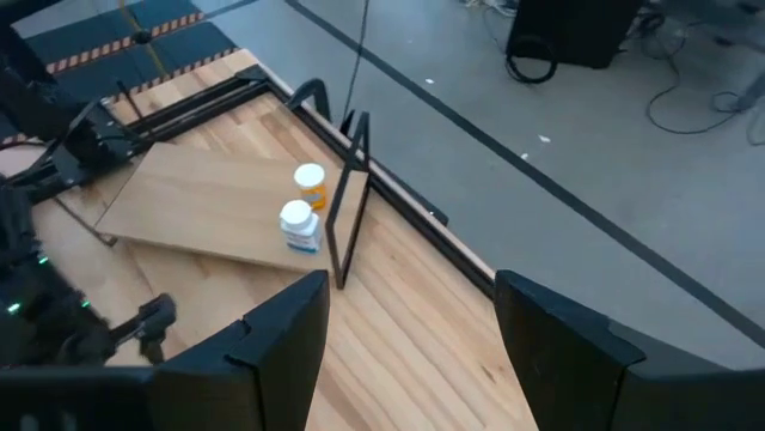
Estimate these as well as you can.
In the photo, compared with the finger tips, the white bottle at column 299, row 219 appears higher.
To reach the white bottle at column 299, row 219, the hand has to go left.
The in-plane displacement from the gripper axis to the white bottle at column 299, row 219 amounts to 117 mm to the left and 130 mm down.
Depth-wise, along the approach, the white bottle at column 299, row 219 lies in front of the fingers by 387 mm.
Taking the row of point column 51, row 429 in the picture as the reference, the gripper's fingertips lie above it.
